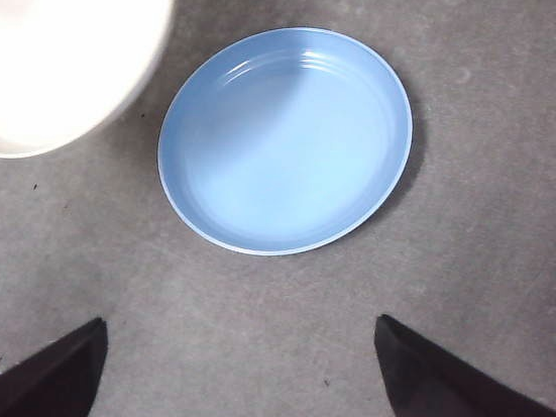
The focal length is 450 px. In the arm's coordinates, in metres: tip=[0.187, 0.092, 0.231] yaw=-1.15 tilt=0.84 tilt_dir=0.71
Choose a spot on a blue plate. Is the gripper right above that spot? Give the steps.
Blue plate: pixel (286, 137)
Where the gripper would land: (333, 390)
Gap right in the picture ≈ -0.023 m
Gap up in the picture ≈ 0.194 m
Picture right, in the arm's axes = (cos(yaw), sin(yaw)) = (cos(-1.15), sin(-1.15)) = (0.408, -0.913)
Picture up, in the arm's axes = (-sin(yaw), cos(yaw)) = (0.913, 0.408)
Move = gap right · picture right + gap up · picture up = -0.023 · (0.408, -0.913) + 0.194 · (0.913, 0.408) = (0.168, 0.100) m
New position = tip + move = (0.187, 0.092) + (0.168, 0.100) = (0.355, 0.192) m
Distance to move = √(0.168² + 0.100²) = 0.196 m
Lined up (within 0.02 m)? 0.196 ≥ 0.02, so no
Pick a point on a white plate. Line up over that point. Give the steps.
White plate: pixel (41, 57)
Where the gripper would land: (333, 390)
Gap right in the picture ≈ -0.191 m
Gap up in the picture ≈ 0.236 m
Picture right, in the arm's axes = (cos(yaw), sin(yaw)) = (cos(-1.15), sin(-1.15)) = (0.408, -0.913)
Picture up, in the arm's axes = (-sin(yaw), cos(yaw)) = (0.913, 0.408)
Move = gap right · picture right + gap up · picture up = -0.191 · (0.408, -0.913) + 0.236 · (0.913, 0.408) = (0.138, 0.271) m
New position = tip + move = (0.187, 0.092) + (0.138, 0.271) = (0.325, 0.363) m
Distance to move = √(0.138² + 0.271²) = 0.304 m
Lined up already (within 0.02 m)? 0.304 ≥ 0.02, so no
